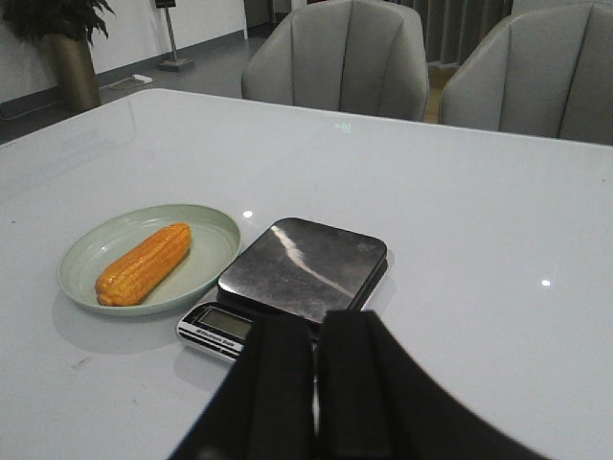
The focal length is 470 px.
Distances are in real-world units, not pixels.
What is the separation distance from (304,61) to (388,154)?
0.57 m

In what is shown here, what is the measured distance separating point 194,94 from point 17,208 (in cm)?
55.0

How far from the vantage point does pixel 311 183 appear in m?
0.71

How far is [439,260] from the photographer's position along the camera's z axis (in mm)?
533

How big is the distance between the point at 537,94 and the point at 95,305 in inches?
38.92

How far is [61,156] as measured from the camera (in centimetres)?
84.1

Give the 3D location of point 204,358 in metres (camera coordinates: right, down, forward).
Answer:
(-0.090, 0.126, 0.428)

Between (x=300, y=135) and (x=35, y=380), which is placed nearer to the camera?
(x=35, y=380)

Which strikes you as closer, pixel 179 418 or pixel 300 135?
pixel 179 418

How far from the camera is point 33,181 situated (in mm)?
757

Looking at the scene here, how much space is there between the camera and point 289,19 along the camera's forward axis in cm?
123.4

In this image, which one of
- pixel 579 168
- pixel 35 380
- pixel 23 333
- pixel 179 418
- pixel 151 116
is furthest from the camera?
pixel 151 116

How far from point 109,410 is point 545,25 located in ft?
3.55

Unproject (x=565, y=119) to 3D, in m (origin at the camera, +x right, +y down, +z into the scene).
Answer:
(0.571, -0.217, 1.038)

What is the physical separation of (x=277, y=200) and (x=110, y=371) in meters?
0.32

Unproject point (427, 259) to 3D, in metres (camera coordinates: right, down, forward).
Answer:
(0.141, 0.046, 0.535)

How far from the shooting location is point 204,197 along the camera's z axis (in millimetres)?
687

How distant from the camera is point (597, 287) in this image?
48.5 centimetres

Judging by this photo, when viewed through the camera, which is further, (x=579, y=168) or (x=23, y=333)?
(x=579, y=168)

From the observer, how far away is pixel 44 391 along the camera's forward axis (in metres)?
0.41

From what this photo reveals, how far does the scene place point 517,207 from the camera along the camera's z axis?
623 mm

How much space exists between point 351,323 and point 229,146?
2.526ft

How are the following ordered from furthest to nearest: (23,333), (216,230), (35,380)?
1. (216,230)
2. (23,333)
3. (35,380)
